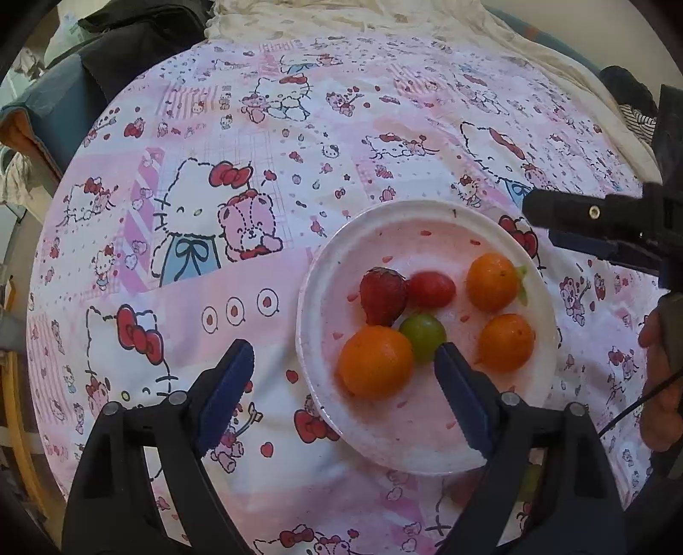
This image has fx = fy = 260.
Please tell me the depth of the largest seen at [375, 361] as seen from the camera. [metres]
0.132

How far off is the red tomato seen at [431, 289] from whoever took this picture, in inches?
6.8

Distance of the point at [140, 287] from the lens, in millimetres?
153

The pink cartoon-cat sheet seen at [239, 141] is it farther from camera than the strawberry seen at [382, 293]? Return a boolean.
true

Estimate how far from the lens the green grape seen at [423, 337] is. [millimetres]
152

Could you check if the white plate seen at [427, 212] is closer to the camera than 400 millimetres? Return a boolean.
true

